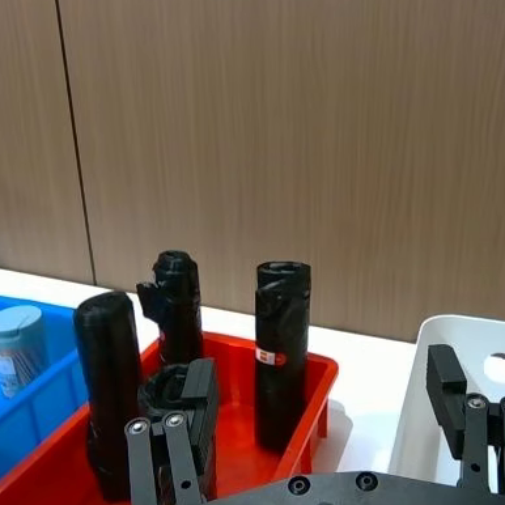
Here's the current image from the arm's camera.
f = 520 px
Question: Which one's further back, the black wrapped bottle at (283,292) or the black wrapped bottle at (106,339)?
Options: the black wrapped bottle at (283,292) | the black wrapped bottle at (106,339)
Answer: the black wrapped bottle at (283,292)

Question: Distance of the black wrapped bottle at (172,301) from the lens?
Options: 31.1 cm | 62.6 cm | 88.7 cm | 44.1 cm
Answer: 44.1 cm

